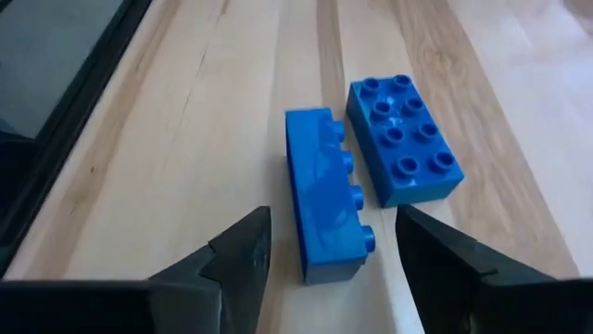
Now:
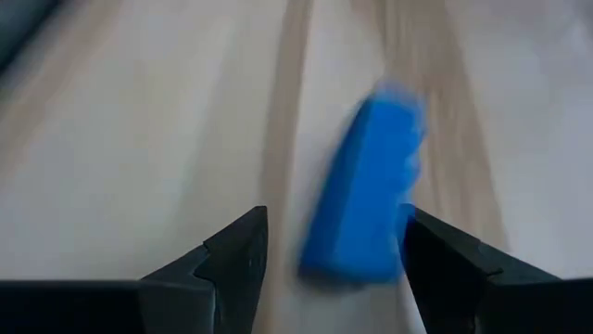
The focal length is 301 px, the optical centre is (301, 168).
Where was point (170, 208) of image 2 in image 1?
[258, 153]
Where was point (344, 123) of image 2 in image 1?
hidden
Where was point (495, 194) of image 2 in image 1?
[503, 126]
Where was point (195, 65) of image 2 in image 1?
[252, 53]
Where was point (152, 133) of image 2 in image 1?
[230, 103]
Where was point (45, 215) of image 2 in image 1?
[162, 165]
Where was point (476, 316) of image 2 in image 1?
on the gripper
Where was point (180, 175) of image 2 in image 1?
[260, 130]
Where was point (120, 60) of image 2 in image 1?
[190, 54]
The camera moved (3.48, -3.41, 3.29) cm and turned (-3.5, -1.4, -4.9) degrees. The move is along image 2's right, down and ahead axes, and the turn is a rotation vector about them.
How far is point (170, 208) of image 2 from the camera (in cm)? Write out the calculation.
Same point in image 1: (258, 153)
Lens distortion: small
Corrected for the turn = (258, 153) rotated by (3.5, 1.4, 4.9) degrees = (267, 131)
Disparity in x = 267 - 170 = 97 px
Pixels from centre = 267 - 301 = -34 px
Depth = (focal length * move right - pixels from centre * move ahead) / disparity = (301 * 3.48 - (-34) * 3.29) / 97 = (1047.48 - (-111.86)) / 97 = 1159.34 / 97 = 12.0 cm
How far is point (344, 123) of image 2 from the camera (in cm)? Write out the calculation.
Same point in image 1: hidden, so can't triangulate
Depth by eye ≈ 14.1 cm
